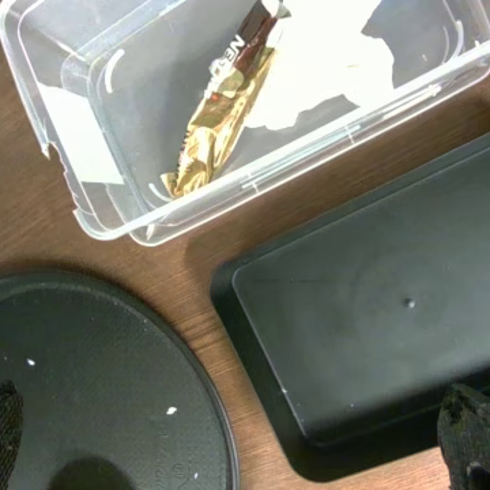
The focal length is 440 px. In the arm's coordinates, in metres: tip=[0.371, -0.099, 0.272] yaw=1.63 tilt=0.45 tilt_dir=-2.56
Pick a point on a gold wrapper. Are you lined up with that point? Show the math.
Gold wrapper: at (238, 70)
Spot straight below the gripper: (309, 273)
Gap right in the picture ≈ -0.045 m
Gap up in the picture ≈ 0.145 m
Picture right, in the arm's axes = (cos(yaw), sin(yaw)) = (cos(1.63), sin(1.63)) = (-0.059, 0.998)
Picture up, in the arm's axes = (-sin(yaw), cos(yaw)) = (-0.998, -0.059)
Move = gap right × picture right + gap up × picture up = -0.045 × (-0.059, 0.998) + 0.145 × (-0.998, -0.059) = (-0.142, -0.053) m
New position = tip + move = (0.371, -0.099) + (-0.142, -0.053) = (0.229, -0.152) m
Length of the move = √((-0.142)² + (-0.053)²) = 0.152 m
Lined up (within 0.02 m)? 0.152 ≥ 0.02, so no
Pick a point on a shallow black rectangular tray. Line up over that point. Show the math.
Shallow black rectangular tray: at (466, 279)
Spot straight below the gripper: (309, 273)
Gap right in the picture ≈ 0.118 m
Gap up in the picture ≈ 0.000 m
Picture right, in the arm's axes = (cos(yaw), sin(yaw)) = (cos(1.63), sin(1.63)) = (-0.059, 0.998)
Picture up, in the arm's axes = (-sin(yaw), cos(yaw)) = (-0.998, -0.059)
Move = gap right × picture right + gap up × picture up = 0.118 × (-0.059, 0.998) + 0.000 × (-0.998, -0.059) = (-0.007, 0.118) m
New position = tip + move = (0.371, -0.099) + (-0.007, 0.118) = (0.364, 0.019) m
Length of the move = √((-0.007)² + 0.118²) = 0.118 m
Lined up to begin with (within 0.02 m)? 0.118 ≥ 0.02, so no
